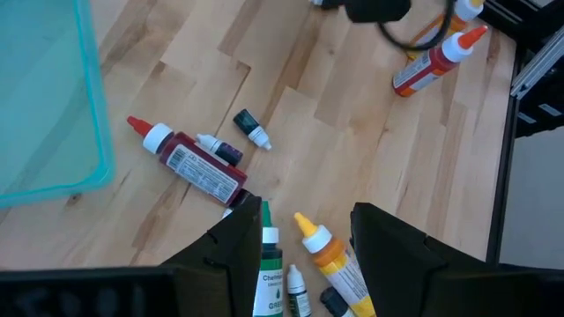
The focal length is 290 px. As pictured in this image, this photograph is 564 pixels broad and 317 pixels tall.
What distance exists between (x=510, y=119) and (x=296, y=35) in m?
0.35

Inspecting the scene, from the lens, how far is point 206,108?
0.987ft

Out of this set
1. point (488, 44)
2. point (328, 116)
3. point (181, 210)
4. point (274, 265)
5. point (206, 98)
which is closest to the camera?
point (274, 265)

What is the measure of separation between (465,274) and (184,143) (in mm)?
236

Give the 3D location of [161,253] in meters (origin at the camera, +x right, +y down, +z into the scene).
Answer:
(-0.112, 0.084, 0.259)

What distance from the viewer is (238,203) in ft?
0.89

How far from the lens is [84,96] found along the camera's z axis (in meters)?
0.27

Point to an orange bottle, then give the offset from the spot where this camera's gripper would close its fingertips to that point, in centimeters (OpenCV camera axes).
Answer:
[328, 262], offset (3.1, 7.7, 15.9)

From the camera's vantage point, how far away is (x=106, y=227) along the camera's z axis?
0.824 ft

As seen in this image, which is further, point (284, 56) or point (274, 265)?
point (284, 56)

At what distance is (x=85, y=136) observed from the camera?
0.26 meters

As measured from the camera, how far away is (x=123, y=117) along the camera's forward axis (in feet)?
0.91

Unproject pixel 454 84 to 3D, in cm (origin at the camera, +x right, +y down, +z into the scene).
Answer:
(24.6, -11.1, 41.0)

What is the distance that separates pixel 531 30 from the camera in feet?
1.48

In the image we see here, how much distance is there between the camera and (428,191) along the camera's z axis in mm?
356

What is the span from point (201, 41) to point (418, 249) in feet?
1.04

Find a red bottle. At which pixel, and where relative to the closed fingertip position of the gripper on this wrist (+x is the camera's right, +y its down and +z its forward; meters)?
(190, 163), offset (-0.092, -0.017, 0.142)

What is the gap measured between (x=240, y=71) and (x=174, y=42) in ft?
0.25

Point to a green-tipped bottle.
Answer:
(267,259)

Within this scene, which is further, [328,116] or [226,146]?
[328,116]
